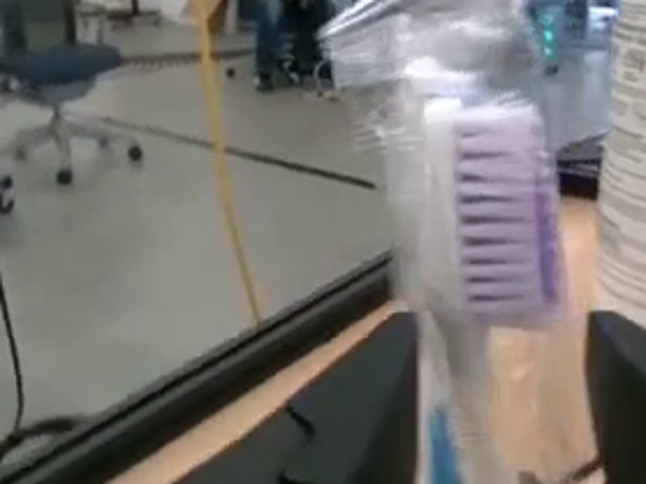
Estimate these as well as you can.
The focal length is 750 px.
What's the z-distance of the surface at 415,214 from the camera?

About 10.7 centimeters.

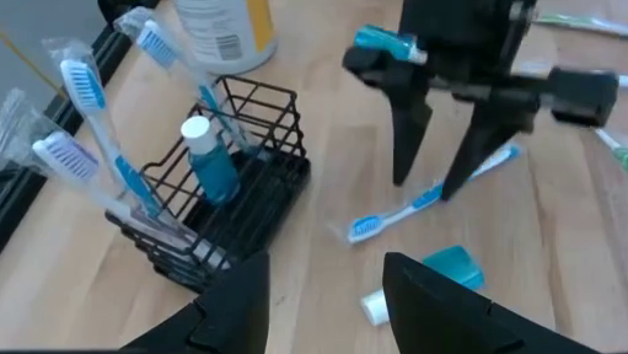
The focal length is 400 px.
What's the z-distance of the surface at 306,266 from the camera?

About 33.0 centimeters.

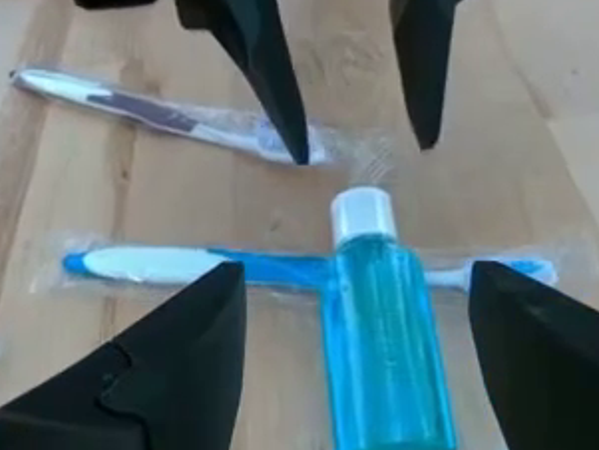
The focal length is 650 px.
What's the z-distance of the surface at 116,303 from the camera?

About 24.4 centimeters.

